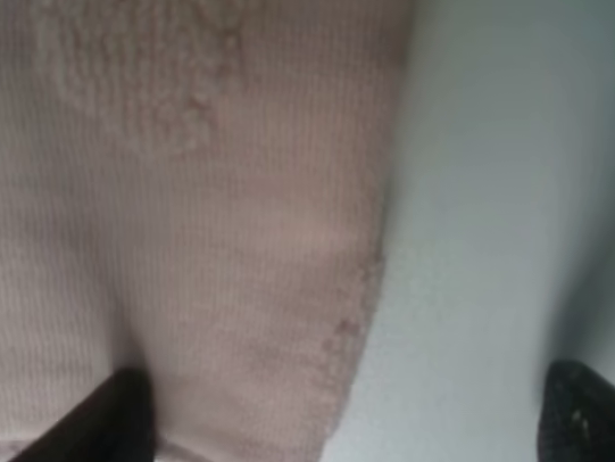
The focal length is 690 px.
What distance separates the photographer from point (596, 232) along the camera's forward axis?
0.305 ft

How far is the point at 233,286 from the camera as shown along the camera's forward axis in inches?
3.93

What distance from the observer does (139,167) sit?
0.297ft

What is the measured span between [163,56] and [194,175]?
0.63 inches

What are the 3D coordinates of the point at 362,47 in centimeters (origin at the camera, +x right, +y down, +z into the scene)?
(0.7, -2.2, 8.2)

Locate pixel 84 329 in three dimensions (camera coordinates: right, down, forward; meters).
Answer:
(-0.033, 0.015, 0.104)

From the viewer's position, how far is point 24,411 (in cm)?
11.1

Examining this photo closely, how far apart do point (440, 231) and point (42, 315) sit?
0.193 feet

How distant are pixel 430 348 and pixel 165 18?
5.9cm

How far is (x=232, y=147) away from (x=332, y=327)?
3.1 cm

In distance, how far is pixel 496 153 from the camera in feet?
0.291

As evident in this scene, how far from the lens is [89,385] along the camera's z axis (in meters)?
0.109

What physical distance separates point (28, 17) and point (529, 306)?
0.076 meters

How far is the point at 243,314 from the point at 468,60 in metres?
0.048

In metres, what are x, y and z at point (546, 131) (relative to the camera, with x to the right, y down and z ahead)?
(0.030, -0.013, 0.087)

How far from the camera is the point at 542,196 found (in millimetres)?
91

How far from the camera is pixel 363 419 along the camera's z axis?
11.0cm

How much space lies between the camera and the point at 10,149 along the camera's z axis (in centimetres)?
9.1
